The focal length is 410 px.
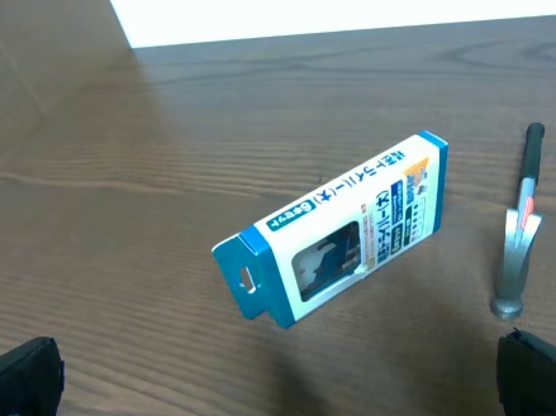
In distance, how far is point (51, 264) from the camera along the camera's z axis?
0.35m

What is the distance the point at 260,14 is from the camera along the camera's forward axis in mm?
608

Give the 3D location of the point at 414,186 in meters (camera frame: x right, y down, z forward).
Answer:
(0.082, -0.013, 0.244)

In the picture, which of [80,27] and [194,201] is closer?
[194,201]

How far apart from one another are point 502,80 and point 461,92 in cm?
4.6

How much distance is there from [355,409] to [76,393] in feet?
0.57

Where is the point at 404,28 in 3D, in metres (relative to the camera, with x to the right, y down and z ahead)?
(0.171, -0.243, 0.548)

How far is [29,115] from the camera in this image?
0.56m

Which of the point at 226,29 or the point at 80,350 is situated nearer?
the point at 80,350

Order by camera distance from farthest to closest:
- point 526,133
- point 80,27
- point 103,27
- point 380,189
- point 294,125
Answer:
1. point 103,27
2. point 80,27
3. point 294,125
4. point 526,133
5. point 380,189

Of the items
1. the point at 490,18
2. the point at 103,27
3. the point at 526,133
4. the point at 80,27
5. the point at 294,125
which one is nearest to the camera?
the point at 526,133

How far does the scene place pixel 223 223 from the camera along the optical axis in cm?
34.5

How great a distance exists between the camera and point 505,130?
1.156ft

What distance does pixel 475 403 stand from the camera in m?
0.20

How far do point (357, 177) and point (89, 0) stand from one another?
0.60 m

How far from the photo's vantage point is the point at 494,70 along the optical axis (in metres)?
0.43

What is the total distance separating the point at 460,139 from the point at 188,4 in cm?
47.9

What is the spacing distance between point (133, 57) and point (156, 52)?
4.1 centimetres

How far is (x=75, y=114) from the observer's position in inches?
22.43

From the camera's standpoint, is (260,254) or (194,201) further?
(194,201)

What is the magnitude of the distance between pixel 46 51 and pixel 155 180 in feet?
1.03

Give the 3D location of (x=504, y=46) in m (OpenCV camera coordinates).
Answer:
(0.261, -0.187, 0.460)

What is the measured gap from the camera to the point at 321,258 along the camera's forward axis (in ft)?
0.77
